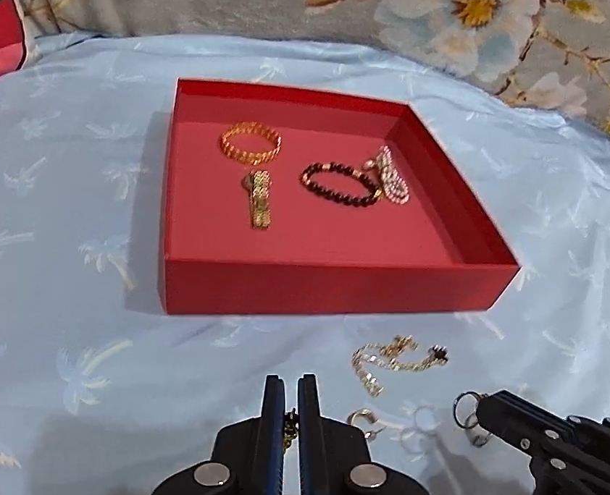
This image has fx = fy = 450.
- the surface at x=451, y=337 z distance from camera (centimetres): 30.0
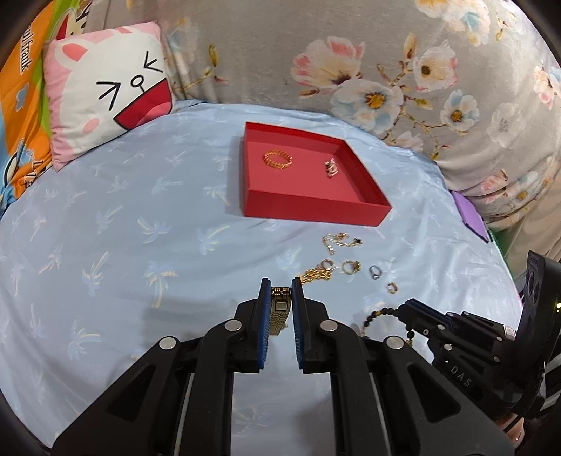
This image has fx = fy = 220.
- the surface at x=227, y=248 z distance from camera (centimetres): 25.8
